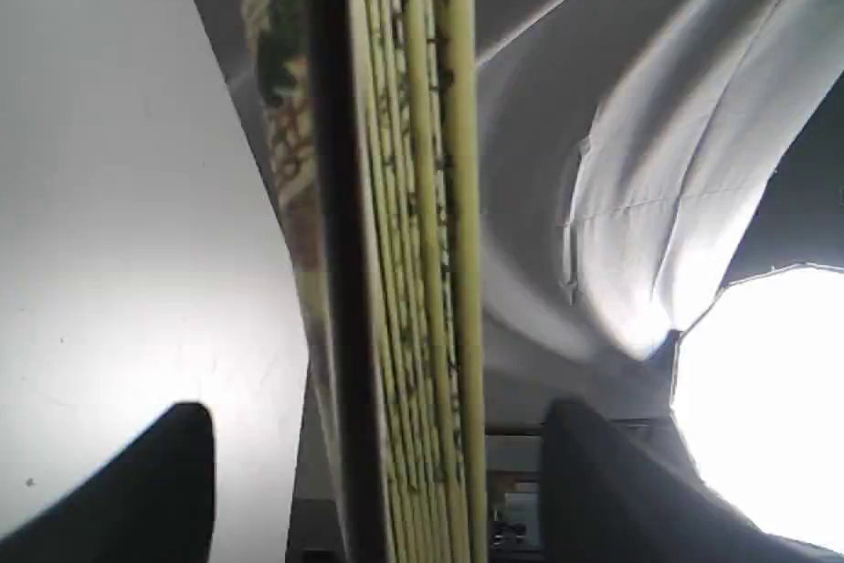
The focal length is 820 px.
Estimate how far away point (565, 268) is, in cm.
228.1
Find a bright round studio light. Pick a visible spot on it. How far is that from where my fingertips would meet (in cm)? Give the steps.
Where the fingertips would meet: at (382, 460), depth ≈ 12.2 cm
Bright round studio light: at (820, 385), depth ≈ 276.4 cm
Ahead = object depth - fingertip depth = 276.4 - 12.2 = 264.2 cm
Right of the fingertips ≈ 149.6 cm
Down from the fingertips ≈ 38.5 cm
Straight-line distance = √(ahead² + right² + down²) = √(264.2² + 149.6² + 38.5²) = 306.0 cm
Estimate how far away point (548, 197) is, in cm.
197.8
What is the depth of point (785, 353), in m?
2.816
